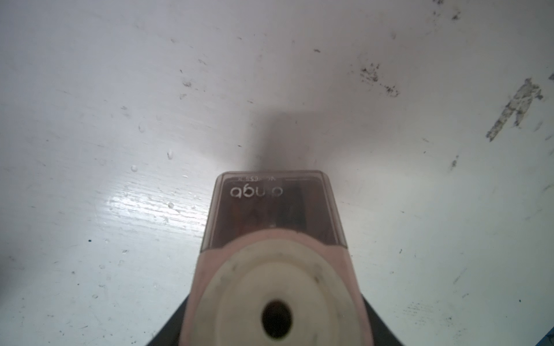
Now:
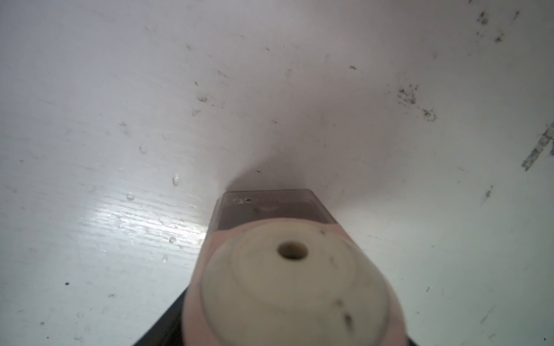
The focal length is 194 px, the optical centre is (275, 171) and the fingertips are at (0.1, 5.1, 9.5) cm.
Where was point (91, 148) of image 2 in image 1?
[100, 129]
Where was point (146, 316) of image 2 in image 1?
[154, 269]
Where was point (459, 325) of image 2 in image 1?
[433, 285]
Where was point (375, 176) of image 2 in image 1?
[344, 147]
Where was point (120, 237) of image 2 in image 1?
[128, 203]
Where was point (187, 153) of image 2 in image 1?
[178, 131]
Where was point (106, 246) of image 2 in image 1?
[117, 210]
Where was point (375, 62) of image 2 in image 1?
[338, 44]
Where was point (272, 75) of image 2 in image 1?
[245, 61]
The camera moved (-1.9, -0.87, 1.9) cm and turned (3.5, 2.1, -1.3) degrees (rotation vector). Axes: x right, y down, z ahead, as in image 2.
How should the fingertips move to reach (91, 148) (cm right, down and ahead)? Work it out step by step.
Same point in image 1: (100, 129)
Lens distortion: small, but non-square pixels can throw off triangulation
Estimated depth ≈ 9.4 cm
Right of the camera = (x - centre x) × depth / focal length = (91 - 275) × 9.4 / 194 = -8.9 cm
Down from the camera = (y - centre y) × depth / focal length = (148 - 171) × 9.4 / 194 = -1.1 cm
From the fingertips = (right, down, depth) - fingertips = (-8.9, -1.1, 9.4) - (0.1, 5.1, 9.5) = (-9.0, -6.2, -0.1) cm
Between the fingers? no
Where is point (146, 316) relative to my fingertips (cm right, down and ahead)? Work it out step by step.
Same point in image 1: (154, 269)
Lens distortion: small
Without the rotation = (154, 269) rotated by (-3.5, -2.1, 1.3) degrees = (137, 284)
Disparity in y = 284 - 316 = -32 px
Pixels from centre = 284 - 171 = 113 px
Depth = (focal length × move down - pixels from centre × move ahead) / disparity = (194 × (-0.87) - 113 × 1.9) / (-32) = (-168.78 - 214.7) / (-32) = -383.48 / (-32) = 12.0 cm
Right of the camera ≈ -8.0 cm
Down from the camera ≈ 8.4 cm
From the fingertips = (right, down, depth) - fingertips = (-8.0, 8.4, 12.0) - (0.1, 5.1, 9.5) = (-8.1, 3.3, 2.5) cm
Between the fingers? no
